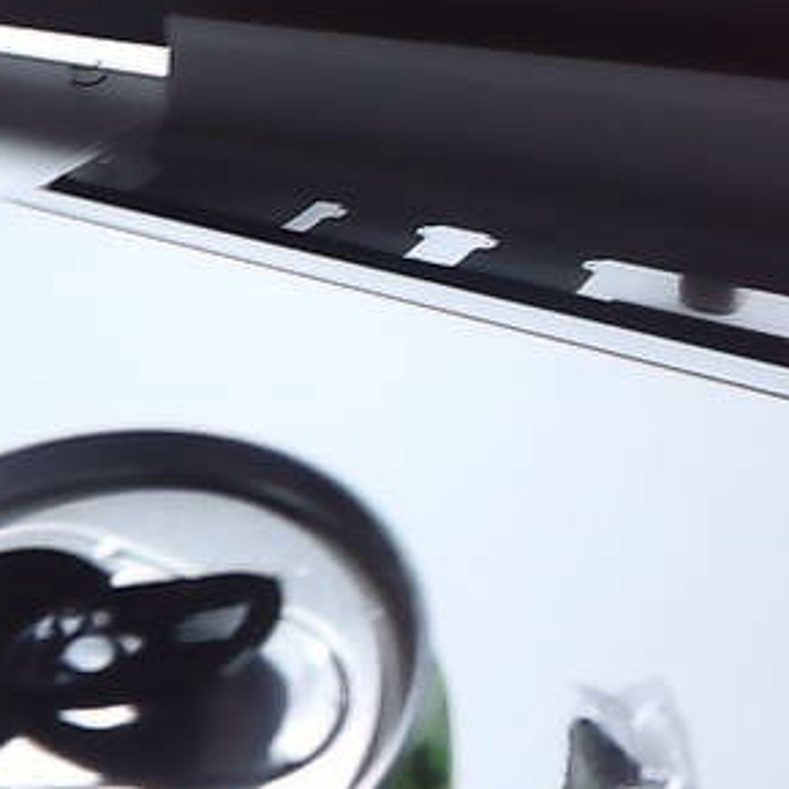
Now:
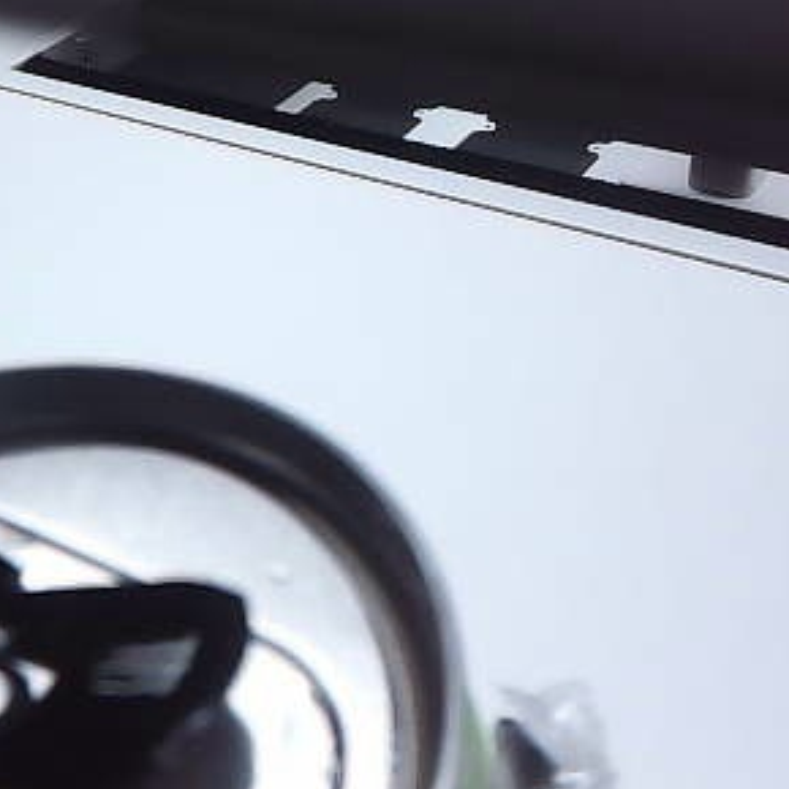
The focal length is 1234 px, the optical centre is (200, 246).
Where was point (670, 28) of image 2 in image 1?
[656, 155]
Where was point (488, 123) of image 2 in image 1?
[488, 241]
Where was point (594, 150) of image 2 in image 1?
[589, 268]
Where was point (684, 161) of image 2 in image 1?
[673, 280]
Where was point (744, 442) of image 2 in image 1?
[721, 542]
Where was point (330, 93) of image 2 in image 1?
[337, 212]
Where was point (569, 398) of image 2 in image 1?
[559, 499]
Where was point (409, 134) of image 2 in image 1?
[411, 251]
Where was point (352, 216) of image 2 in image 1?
[357, 327]
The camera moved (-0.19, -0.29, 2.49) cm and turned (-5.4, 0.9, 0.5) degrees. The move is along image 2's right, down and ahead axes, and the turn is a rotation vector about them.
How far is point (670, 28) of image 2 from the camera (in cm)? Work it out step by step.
In image 1: (656, 155)
Lens distortion: small
Corrected for the turn = (656, 155) rotated by (5.4, -0.9, -0.5) degrees = (638, 34)
Disparity in x = 638 − 670 = -32 px
Pixels from centre = 638 − 200 = 438 px
Depth = (focal length × move right − pixels from centre × move ahead) ÷ disparity = (1234 × (-0.19) − 438 × 2.49) ÷ (-32) = (-234.46 − 1090.62) ÷ (-32) = -1325.08 ÷ (-32) = 41.4 cm
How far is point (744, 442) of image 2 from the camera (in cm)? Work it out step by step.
In image 1: (721, 542)
Lens distortion: small
Corrected for the turn = (721, 542) rotated by (5.4, -0.9, -0.5) degrees = (691, 416)
Disparity in x = 691 − 744 = -53 px
Pixels from centre = 691 − 200 = 491 px
Depth = (focal length × move right − pixels from centre × move ahead) ÷ disparity = (1234 × (-0.19) − 491 × 2.49) ÷ (-53) = (-234.46 − 1222.59) ÷ (-53) = -1457.05 ÷ (-53) = 27.5 cm
